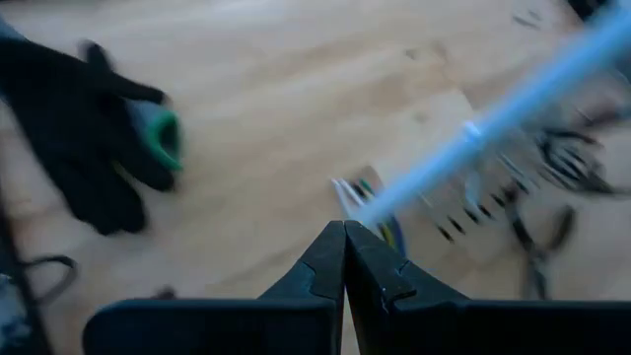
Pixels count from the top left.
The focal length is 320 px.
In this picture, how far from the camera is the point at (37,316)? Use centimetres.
Maybe 25 centimetres.
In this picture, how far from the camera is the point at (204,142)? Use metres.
Estimated at 0.33 metres.
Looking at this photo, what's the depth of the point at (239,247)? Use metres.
Roughly 0.31 metres.
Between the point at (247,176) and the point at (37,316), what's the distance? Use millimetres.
It comes to 206 millimetres.
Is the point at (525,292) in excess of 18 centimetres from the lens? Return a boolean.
true
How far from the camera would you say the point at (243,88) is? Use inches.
It's 14 inches away.
